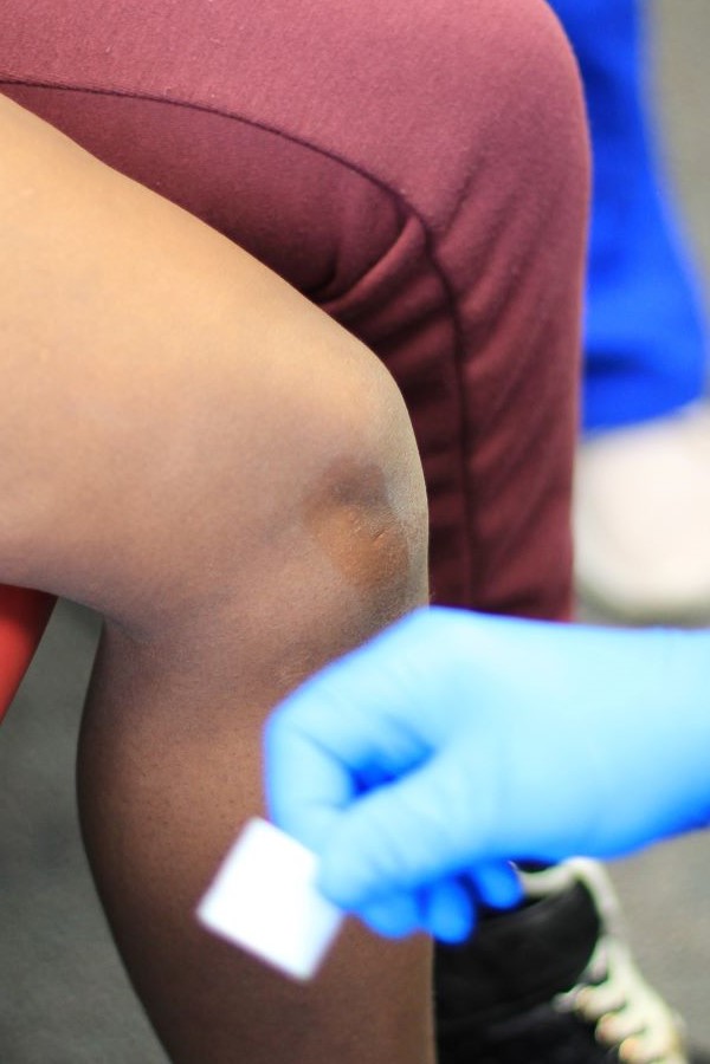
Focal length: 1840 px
The white gauze square at x=271, y=901 lies at roughly fifty-six centimetres from the camera.
Seen from the camera, the point at x=420, y=640 lies at a depth of fifty-seven centimetres.
The distance between the camera and the point at x=19, y=302 comes out to fifty-two centimetres.
